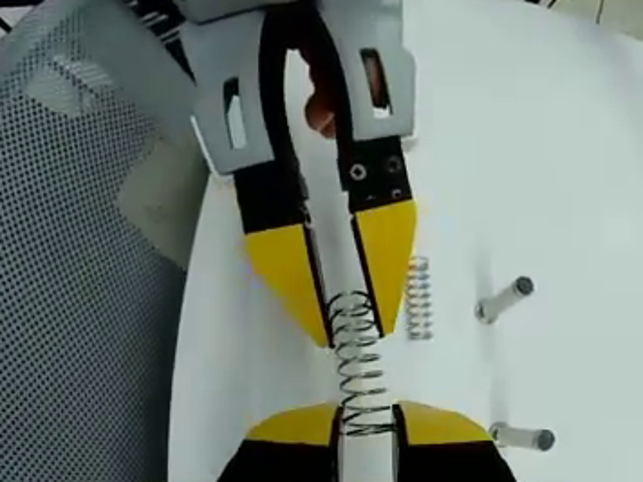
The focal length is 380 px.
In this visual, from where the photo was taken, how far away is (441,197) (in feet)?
0.884

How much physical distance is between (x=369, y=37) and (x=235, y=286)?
0.576 ft

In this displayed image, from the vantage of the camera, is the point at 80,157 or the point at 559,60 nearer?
the point at 80,157

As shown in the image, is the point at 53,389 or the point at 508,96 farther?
the point at 508,96

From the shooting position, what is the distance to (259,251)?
133mm

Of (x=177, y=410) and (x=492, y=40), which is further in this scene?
(x=492, y=40)

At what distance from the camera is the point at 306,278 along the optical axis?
5.22 inches

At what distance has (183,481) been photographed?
0.192 meters

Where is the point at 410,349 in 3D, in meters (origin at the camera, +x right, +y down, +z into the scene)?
(0.054, 0.067, 0.225)

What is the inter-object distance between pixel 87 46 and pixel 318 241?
0.207 m

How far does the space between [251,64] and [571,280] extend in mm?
256

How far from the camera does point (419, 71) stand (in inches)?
12.92

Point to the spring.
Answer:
(358,363)

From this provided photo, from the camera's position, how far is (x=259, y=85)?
0.410ft

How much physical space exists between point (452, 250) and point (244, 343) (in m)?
0.151

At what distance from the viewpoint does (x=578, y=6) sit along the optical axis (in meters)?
1.750

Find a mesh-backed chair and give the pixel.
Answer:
(35,318)

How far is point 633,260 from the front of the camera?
243mm

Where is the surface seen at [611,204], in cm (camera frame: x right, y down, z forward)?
(25.3, -3.2, 26.5)
